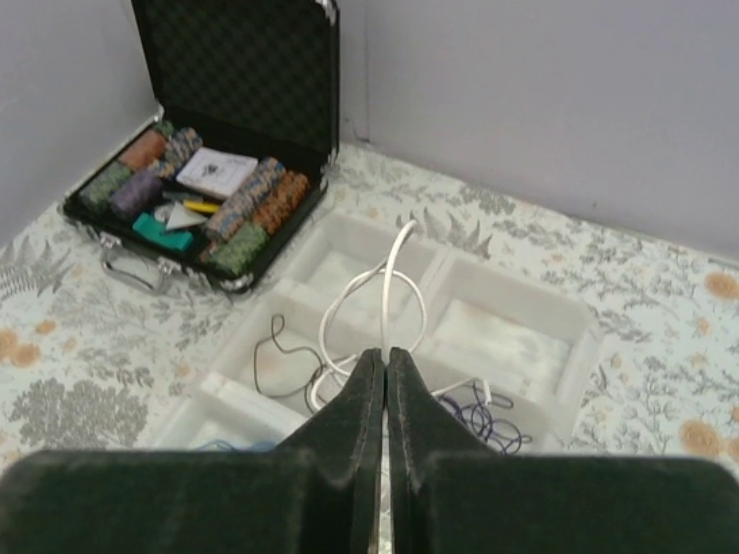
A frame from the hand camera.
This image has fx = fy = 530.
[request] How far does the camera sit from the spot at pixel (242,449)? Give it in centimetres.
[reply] That's 52.8 centimetres.
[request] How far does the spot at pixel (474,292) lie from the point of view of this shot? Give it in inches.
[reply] About 23.1 inches.
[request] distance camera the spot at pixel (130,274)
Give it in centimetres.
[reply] Estimated at 67.2 centimetres.
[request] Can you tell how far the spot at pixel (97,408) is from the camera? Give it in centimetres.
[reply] Approximately 57.2 centimetres.
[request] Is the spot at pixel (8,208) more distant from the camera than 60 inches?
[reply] No
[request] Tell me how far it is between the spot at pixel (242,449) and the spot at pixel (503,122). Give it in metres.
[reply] Somewhere around 0.483 metres.
